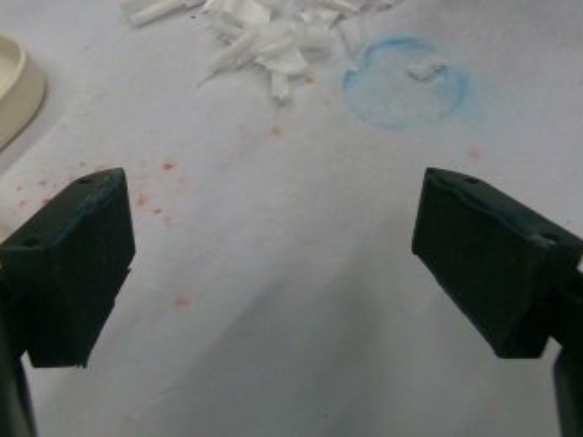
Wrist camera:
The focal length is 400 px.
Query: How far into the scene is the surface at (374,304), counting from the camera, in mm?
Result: 118 millimetres.
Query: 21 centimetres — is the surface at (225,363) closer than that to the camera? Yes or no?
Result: Yes.
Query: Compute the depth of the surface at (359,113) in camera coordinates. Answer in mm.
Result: 153 millimetres.
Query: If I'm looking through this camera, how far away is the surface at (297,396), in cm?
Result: 10.8 centimetres.
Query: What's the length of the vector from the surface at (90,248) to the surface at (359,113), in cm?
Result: 11.1 centimetres.
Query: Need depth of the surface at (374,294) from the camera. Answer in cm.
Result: 11.9 centimetres.
